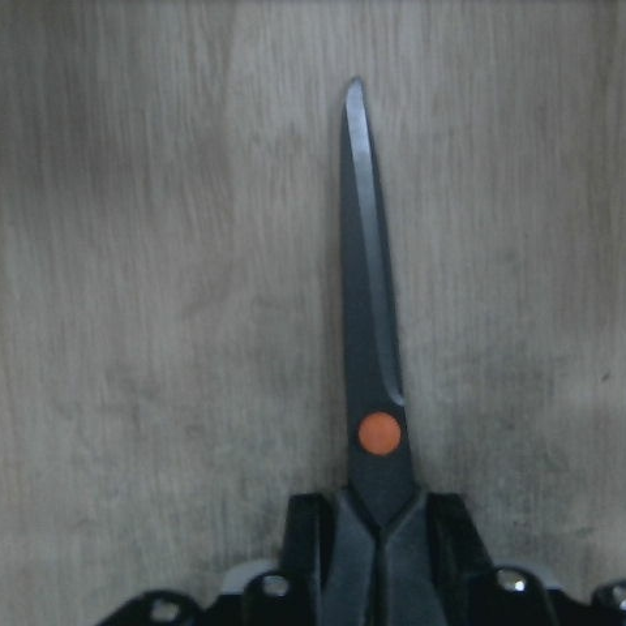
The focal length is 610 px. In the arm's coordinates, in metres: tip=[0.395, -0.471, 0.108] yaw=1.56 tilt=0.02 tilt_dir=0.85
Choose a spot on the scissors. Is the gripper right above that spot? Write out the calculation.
Scissors: at (389, 553)
Going straight down, the gripper lands at: (375, 533)
Gap right in the image ~ 0.002 m
Gap up in the image ~ 0.004 m
Image right, in the arm's axes = (cos(yaw), sin(yaw)) = (cos(1.56), sin(1.56)) = (0.011, 1.000)
Image up, in the arm's axes = (-sin(yaw), cos(yaw)) = (-1.000, 0.011)
Move = gap right * image right + gap up * image up = 0.002 * (0.011, 1.000) + 0.004 * (-1.000, 0.011) = (-0.004, 0.002) m
New position = tip + move = (0.395, -0.471) + (-0.004, 0.002) = (0.391, -0.469) m
Distance to move = sqrt((-0.004)**2 + 0.002**2) = 0.004 m
Lined up (within 0.02 m)? 0.004 < 0.02, so yes
